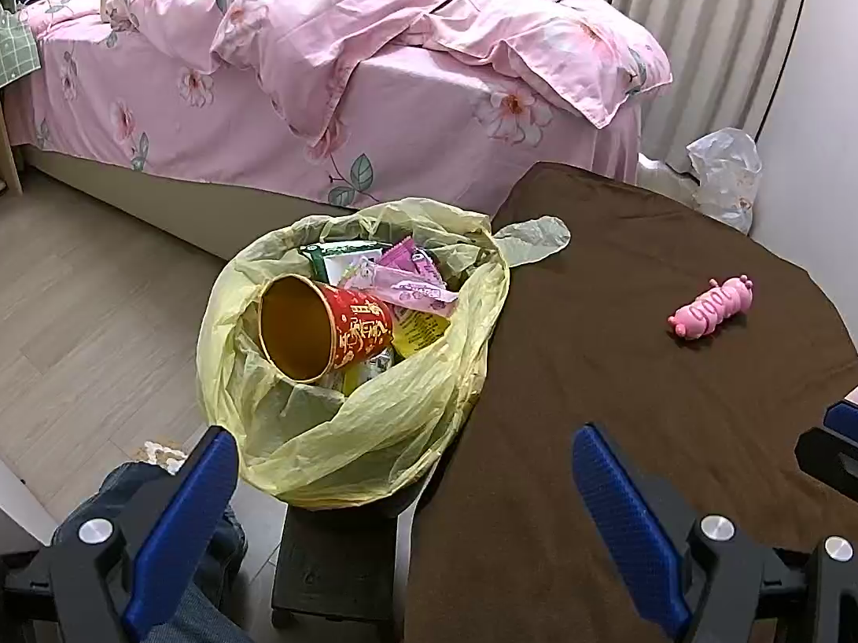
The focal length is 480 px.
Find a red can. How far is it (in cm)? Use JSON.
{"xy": [304, 325], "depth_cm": 33.7}
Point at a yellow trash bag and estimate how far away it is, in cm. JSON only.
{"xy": [313, 446], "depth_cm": 28.4}
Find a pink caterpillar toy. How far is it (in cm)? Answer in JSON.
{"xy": [697, 318], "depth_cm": 36.5}
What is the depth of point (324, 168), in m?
0.797
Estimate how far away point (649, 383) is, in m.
0.330
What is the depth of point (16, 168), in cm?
128.9
